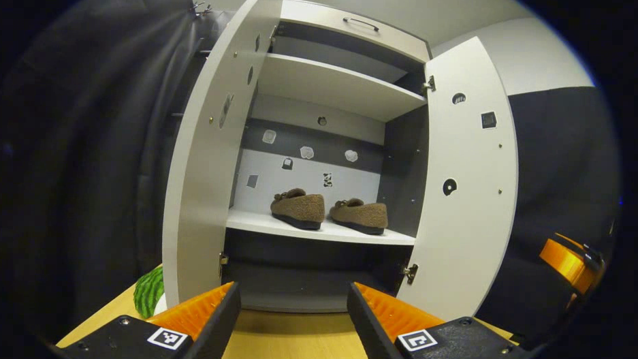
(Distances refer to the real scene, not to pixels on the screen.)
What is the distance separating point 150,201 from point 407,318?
800mm

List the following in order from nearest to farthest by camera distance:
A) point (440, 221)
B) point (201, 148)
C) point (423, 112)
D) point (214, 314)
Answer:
point (214, 314)
point (201, 148)
point (440, 221)
point (423, 112)

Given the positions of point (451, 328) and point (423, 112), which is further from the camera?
point (423, 112)

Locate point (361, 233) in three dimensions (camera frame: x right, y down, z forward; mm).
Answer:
(104, 145, 494)

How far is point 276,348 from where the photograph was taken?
323 mm

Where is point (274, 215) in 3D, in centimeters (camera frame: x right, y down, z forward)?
(-11.6, 10.8, 55.7)

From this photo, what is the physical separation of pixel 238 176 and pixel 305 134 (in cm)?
26.3

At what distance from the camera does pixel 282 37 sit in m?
0.54

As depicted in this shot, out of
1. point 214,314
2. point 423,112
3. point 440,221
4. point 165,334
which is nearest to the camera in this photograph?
point 165,334

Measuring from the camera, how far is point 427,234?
0.46m

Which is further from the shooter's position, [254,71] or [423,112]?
[423,112]

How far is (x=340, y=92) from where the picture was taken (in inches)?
23.99

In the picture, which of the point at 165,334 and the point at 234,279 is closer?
the point at 165,334

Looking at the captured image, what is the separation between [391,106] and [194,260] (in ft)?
2.26

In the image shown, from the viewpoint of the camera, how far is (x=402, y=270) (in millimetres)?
483

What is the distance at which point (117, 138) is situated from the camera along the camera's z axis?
0.42 m

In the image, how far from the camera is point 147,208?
22.49 inches

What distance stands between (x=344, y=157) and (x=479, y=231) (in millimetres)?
511

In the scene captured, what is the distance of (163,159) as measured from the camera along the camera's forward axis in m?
0.62

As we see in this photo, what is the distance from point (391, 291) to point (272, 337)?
1.147 ft

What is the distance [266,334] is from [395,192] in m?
0.57

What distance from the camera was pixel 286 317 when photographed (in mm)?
448

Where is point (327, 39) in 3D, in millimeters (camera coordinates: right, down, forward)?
(41, -485, 537)
